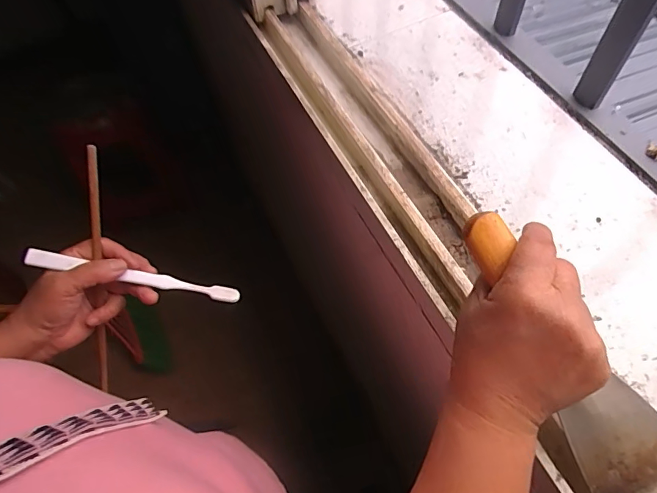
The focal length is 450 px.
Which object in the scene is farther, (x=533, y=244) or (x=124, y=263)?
(x=124, y=263)

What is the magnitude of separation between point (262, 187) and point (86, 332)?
3.486 ft

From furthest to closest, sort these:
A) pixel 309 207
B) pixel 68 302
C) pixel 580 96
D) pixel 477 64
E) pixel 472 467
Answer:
pixel 309 207, pixel 477 64, pixel 580 96, pixel 68 302, pixel 472 467

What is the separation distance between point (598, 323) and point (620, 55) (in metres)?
0.245

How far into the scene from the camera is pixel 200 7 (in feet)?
3.759

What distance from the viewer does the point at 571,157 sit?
428 millimetres

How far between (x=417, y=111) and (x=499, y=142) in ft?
0.292

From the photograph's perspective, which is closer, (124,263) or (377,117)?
(124,263)

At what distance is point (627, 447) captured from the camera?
0.908 ft

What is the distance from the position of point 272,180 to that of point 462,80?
3.243 feet

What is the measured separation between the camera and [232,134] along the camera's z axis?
1368 millimetres

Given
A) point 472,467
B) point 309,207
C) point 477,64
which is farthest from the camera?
point 309,207

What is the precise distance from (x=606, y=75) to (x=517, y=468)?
14.49 inches

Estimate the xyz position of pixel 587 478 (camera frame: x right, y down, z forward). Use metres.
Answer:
(0.160, 0.144, 0.277)

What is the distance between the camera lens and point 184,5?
3.829ft

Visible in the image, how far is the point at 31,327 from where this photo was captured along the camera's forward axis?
37.6 centimetres

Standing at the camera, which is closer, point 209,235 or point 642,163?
point 642,163

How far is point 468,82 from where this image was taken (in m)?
0.486

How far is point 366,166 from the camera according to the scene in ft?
1.442

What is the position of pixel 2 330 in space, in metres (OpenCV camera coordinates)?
(-0.270, 0.070, 0.372)

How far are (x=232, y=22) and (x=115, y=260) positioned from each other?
939mm

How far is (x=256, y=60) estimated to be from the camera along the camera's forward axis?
1.206 m

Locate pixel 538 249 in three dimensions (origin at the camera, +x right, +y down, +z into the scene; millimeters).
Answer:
(120, 2, 255)
